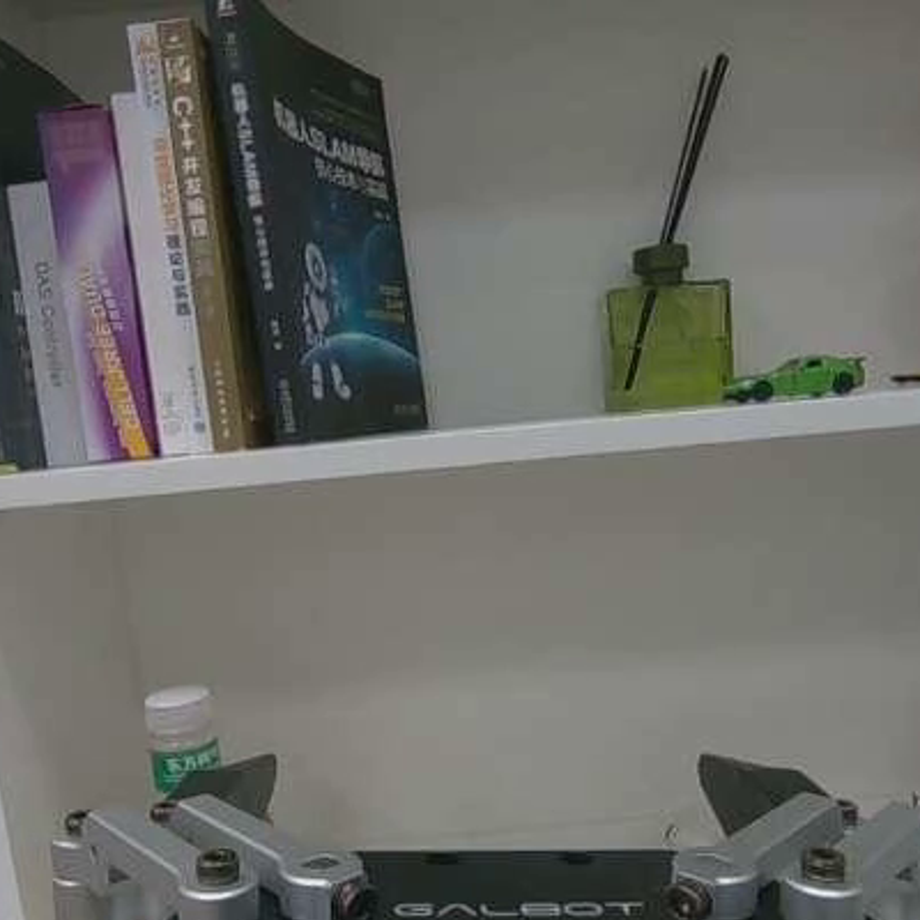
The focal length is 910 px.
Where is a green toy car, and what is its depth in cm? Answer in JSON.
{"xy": [796, 376], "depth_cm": 50.8}
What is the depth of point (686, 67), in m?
0.66
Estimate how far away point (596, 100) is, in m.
0.67
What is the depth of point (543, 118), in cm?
67.0
